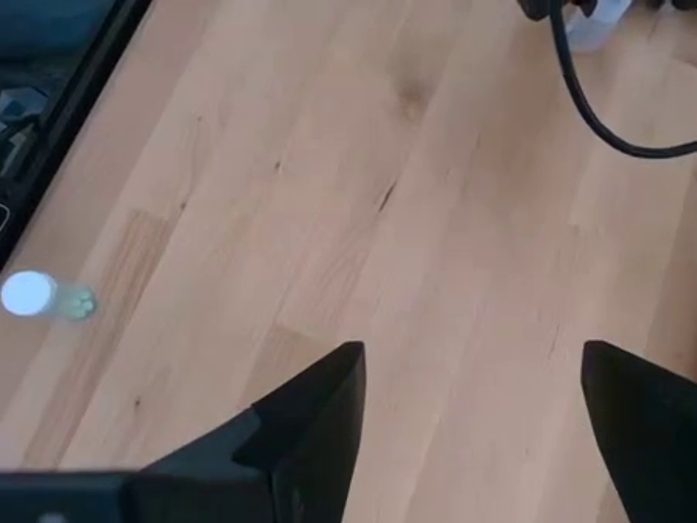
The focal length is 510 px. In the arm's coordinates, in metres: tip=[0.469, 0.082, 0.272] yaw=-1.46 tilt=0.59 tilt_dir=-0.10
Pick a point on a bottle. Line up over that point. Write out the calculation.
Bottle: at (36, 296)
Spot straight below the gripper: (383, 380)
Error right in the picture ~ -0.214 m
Error up in the picture ~ 0.046 m
Picture right, in the arm's axes = (cos(yaw), sin(yaw)) = (cos(-1.46), sin(-1.46)) = (0.111, -0.994)
Picture up, in the arm's axes = (-sin(yaw), cos(yaw)) = (0.994, 0.111)
Move = error right * picture right + error up * picture up = -0.214 * (0.111, -0.994) + 0.046 * (0.994, 0.111) = (0.022, 0.218) m
Target = tip + move = (0.469, 0.082) + (0.022, 0.218) = (0.491, 0.300) m
Distance to move = sqrt(0.022**2 + 0.218**2) = 0.219 m
Lined up already (within 0.02 m)? 0.219 >= 0.02, so no
